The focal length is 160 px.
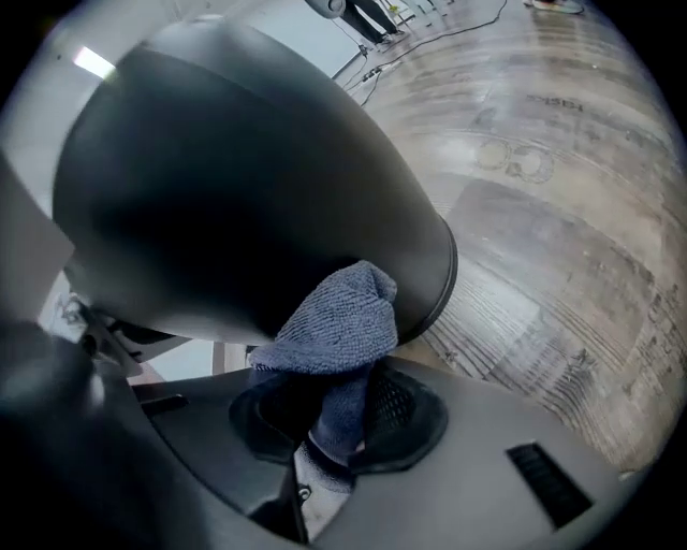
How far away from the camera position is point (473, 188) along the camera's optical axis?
0.158m

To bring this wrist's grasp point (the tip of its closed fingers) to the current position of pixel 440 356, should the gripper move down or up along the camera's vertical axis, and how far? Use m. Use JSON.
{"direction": "down", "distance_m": 0.032}

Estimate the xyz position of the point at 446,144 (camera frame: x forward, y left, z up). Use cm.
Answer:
(19.8, -17.2, 21.4)

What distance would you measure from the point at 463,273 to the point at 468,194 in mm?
104

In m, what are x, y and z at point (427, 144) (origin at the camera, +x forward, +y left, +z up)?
(0.226, -0.155, 0.233)

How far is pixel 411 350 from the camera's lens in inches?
6.54

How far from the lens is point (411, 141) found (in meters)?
0.257

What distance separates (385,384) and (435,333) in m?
0.116

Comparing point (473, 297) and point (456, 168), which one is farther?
point (456, 168)

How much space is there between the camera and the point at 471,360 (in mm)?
120

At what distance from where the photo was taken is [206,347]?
925mm

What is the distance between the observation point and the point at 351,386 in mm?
78

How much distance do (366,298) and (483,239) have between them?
164 millimetres

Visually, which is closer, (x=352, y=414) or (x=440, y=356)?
(x=352, y=414)

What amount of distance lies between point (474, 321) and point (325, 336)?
5.93 inches

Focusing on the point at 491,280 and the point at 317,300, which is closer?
the point at 317,300

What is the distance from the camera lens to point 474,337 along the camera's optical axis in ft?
0.409

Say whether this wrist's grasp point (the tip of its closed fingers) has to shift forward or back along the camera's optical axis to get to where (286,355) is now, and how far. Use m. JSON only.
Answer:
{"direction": "back", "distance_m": 0.034}

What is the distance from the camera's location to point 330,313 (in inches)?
2.96

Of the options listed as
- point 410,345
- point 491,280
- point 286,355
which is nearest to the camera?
point 286,355

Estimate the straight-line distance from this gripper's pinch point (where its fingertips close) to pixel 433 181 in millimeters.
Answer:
260

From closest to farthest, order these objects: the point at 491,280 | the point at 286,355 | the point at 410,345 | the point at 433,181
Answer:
the point at 286,355
the point at 491,280
the point at 410,345
the point at 433,181

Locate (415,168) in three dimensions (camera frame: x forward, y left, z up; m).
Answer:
(0.235, -0.127, 0.181)

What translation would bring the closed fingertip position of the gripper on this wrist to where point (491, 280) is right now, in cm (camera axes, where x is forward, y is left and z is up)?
(2.1, -15.5, 4.6)

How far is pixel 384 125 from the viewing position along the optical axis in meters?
0.339

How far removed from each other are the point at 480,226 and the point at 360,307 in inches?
7.03

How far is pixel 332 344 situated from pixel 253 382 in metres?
0.041
